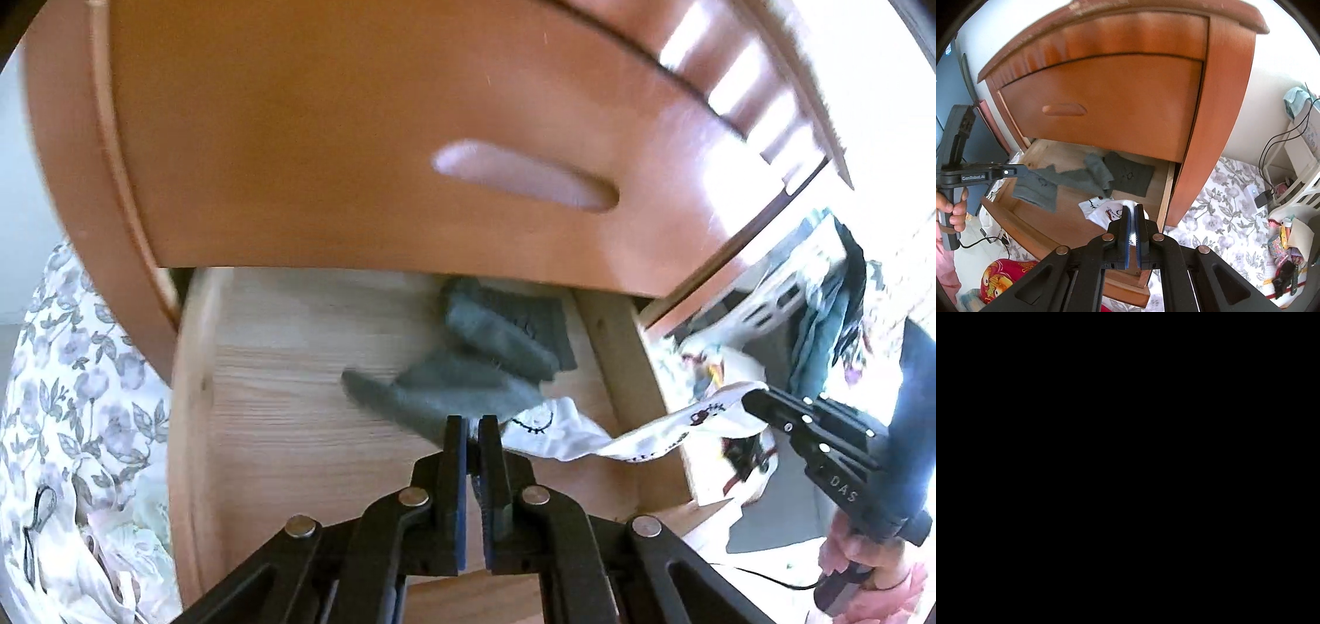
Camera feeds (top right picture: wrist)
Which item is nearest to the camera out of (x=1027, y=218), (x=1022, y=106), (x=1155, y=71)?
(x=1155, y=71)

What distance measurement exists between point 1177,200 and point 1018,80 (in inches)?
14.66

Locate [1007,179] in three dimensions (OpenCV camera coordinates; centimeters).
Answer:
(-29.9, 2.5, 26.4)

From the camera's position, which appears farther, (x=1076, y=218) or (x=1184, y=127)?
(x=1076, y=218)

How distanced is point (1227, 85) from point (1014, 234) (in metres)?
0.319

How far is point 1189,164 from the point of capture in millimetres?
193

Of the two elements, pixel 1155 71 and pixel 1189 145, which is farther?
pixel 1189 145

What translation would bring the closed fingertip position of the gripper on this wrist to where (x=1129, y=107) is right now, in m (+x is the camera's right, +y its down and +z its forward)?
(-0.003, -0.109, 0.035)

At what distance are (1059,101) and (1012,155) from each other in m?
1.701

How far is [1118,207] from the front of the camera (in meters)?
0.131

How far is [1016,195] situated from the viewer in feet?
0.478

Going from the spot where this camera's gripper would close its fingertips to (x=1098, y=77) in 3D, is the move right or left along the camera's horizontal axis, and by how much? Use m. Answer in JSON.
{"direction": "left", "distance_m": 0.038}

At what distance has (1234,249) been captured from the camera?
0.319 meters

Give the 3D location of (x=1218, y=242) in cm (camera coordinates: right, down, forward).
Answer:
(26.5, 22.0, 34.5)

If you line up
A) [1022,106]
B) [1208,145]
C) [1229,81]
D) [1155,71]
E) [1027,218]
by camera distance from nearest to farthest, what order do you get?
[1229,81] → [1155,71] → [1208,145] → [1022,106] → [1027,218]

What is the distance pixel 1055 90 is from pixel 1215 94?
0.657ft

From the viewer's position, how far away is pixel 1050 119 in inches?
8.75

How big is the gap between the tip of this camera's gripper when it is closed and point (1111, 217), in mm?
22

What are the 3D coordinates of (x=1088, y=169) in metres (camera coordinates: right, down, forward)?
(-0.094, 0.003, 0.320)

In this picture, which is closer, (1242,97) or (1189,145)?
(1242,97)

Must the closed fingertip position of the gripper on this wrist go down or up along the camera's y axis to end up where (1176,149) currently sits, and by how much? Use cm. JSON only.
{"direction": "up", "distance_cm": 6.4}

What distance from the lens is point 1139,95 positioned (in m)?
0.147

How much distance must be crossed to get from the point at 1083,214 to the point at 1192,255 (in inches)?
9.74

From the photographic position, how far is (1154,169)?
32.6cm

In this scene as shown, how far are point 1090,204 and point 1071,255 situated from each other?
22.3 cm

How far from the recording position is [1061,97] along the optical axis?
177 mm

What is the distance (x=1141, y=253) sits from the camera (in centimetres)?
6.7
